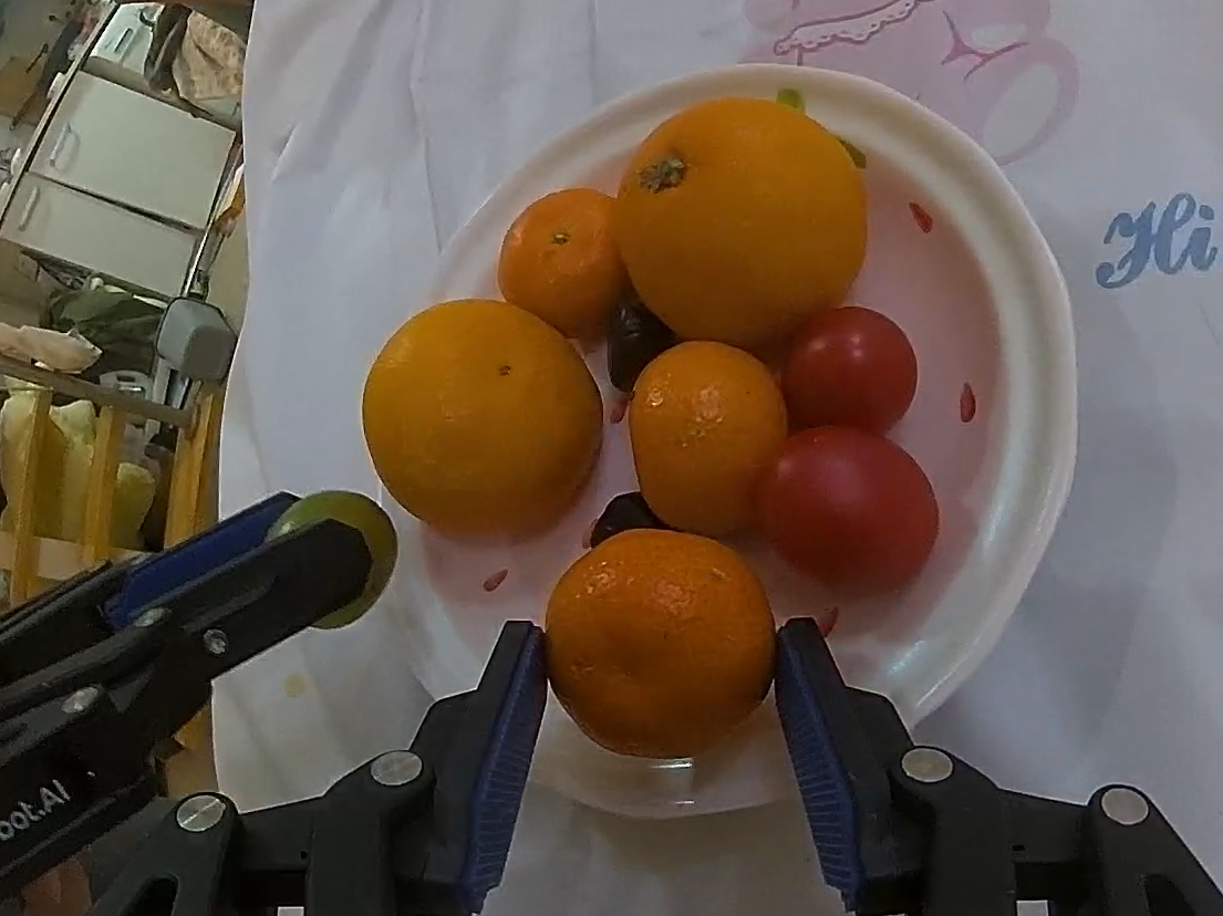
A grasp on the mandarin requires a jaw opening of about 3.9 centimetres.
